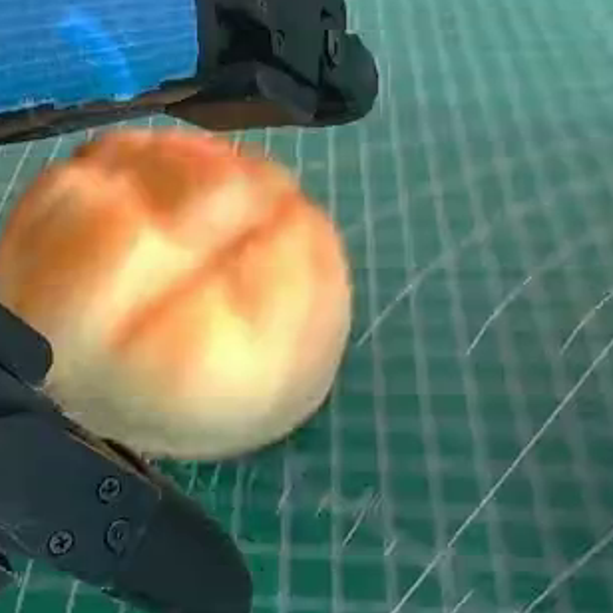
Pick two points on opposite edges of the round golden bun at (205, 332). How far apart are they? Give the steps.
Actual size ≈ 7.2 cm
Opposite edges: (92, 142), (271, 443)
Size in the image = sqrt((271 - 92)^2 + (443 - 142)^2) = 350 px
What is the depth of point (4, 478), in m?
0.083
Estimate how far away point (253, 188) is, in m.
0.159
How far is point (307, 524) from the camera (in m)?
0.149
